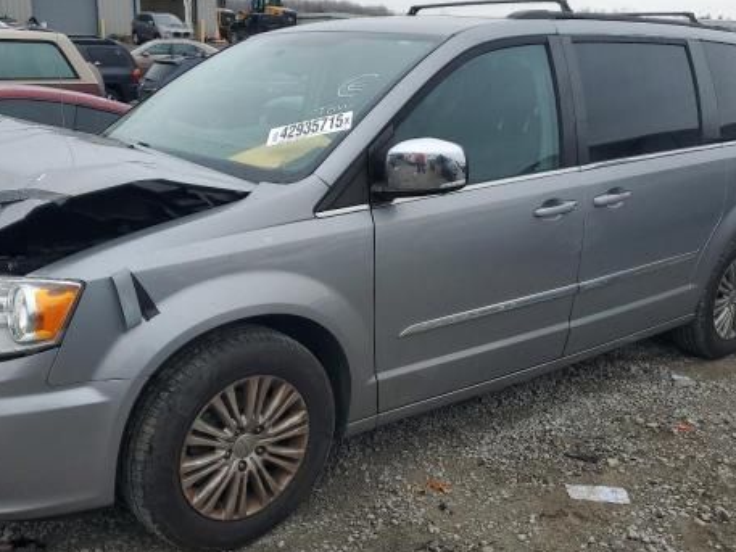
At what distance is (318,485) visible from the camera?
3.29 meters

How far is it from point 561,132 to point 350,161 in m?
1.17

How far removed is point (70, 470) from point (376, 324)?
1.15m

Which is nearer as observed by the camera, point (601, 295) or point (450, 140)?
point (450, 140)

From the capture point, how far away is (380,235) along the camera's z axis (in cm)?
294

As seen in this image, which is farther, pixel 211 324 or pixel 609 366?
pixel 609 366

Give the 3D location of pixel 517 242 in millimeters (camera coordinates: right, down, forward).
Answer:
(603, -138, 3392)

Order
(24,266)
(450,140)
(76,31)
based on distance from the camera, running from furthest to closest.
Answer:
(76,31) > (450,140) > (24,266)

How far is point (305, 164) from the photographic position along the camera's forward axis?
2.92m

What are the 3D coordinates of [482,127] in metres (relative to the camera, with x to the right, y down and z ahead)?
(0.46, -0.60, 3.36)

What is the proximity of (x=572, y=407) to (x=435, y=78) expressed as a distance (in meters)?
1.86

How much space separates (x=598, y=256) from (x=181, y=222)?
2000 mm

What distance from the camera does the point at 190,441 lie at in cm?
262

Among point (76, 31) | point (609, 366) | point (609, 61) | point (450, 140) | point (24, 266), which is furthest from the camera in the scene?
point (76, 31)

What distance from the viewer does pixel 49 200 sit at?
2431 millimetres

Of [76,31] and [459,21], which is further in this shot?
[76,31]

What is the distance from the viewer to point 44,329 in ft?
7.63

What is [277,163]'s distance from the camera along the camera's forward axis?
2972mm

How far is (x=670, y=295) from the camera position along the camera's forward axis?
4300 mm

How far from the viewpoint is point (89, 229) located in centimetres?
256

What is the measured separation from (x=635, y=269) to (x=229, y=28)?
4022cm

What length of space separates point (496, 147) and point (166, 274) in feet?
5.11

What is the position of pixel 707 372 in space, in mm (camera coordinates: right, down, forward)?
(1866, 529, 4703)
